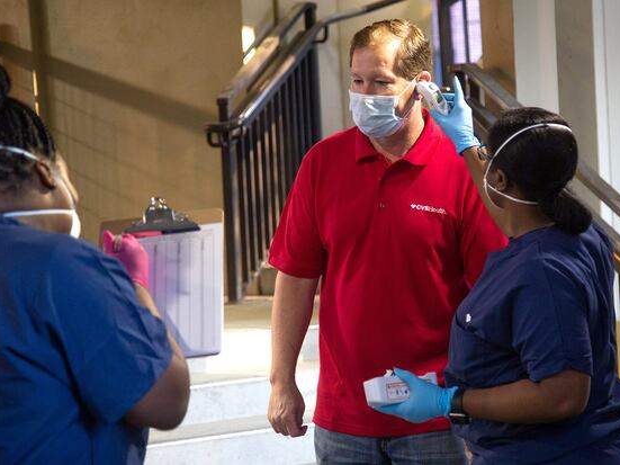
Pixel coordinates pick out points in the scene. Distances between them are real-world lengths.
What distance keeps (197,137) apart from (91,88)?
0.85 m

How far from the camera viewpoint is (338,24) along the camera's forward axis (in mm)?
9974

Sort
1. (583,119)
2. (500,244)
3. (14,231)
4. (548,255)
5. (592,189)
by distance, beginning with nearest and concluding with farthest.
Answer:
1. (14,231)
2. (548,255)
3. (500,244)
4. (592,189)
5. (583,119)

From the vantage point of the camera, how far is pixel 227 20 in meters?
9.85

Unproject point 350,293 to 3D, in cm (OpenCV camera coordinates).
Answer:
(9, 13, 366)

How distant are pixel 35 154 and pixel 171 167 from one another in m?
7.69

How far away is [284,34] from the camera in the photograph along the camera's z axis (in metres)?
9.13

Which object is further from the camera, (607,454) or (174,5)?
(174,5)

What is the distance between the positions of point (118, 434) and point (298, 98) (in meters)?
7.06

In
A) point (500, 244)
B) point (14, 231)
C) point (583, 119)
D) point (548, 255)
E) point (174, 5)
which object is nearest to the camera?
point (14, 231)

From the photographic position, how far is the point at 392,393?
3.28 metres

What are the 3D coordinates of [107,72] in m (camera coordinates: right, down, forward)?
(-1.22, -0.96, 10.34)

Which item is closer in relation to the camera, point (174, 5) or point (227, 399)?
point (227, 399)

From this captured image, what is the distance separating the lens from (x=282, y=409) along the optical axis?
3770mm

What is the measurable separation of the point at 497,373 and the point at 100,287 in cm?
96

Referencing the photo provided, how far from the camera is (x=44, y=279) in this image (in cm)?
231

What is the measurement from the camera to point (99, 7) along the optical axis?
1032 cm

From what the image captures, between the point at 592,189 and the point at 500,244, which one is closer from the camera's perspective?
the point at 500,244

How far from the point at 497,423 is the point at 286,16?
21.5 feet

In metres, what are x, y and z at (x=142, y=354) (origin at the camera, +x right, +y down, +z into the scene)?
(-0.23, 0.17, 2.38)

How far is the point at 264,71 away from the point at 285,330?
5619mm

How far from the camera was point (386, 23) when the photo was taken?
150 inches

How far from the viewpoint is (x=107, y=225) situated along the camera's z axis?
339 centimetres
